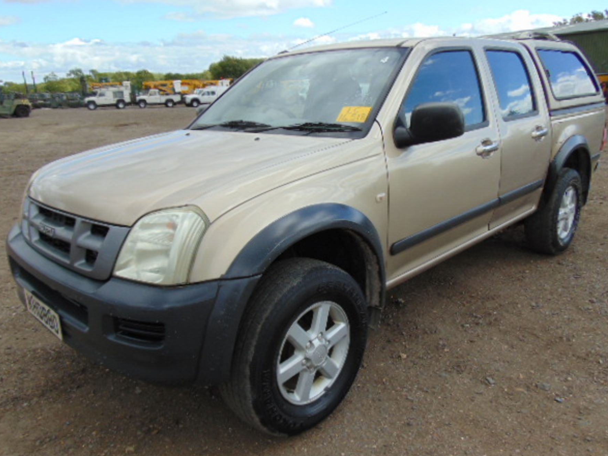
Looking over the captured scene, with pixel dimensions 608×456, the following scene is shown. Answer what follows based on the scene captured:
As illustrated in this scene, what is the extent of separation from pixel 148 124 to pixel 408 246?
70.9 ft

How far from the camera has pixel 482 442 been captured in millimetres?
2096

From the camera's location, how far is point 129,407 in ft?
7.86

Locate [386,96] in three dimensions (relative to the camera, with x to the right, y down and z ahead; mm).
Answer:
(436, -692, 2545)

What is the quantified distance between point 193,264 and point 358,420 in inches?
45.2

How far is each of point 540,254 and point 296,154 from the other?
116 inches

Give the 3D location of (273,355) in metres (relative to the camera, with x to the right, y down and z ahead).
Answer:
(-0.12, 0.50, 1.90)

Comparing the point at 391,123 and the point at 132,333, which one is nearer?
the point at 132,333

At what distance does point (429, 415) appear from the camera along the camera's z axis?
2290 millimetres

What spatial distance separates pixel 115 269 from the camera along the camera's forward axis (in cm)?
179

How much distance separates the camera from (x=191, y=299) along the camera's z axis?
67.0 inches

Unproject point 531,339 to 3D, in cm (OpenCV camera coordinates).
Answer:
(138, 68, 293)

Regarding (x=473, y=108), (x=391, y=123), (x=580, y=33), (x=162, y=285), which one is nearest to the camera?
(x=162, y=285)

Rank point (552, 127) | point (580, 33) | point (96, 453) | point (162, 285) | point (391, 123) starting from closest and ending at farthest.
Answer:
point (162, 285), point (96, 453), point (391, 123), point (552, 127), point (580, 33)

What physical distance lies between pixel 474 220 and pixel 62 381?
2.62 metres

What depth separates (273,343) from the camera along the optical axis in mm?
1884

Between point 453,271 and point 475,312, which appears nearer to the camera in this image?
point 475,312

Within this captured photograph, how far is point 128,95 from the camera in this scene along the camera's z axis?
142ft

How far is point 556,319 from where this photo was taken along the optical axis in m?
3.14

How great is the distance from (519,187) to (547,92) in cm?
91

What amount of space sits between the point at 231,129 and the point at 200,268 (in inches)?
55.5

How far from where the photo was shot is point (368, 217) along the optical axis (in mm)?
2339

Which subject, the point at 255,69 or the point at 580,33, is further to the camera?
the point at 580,33
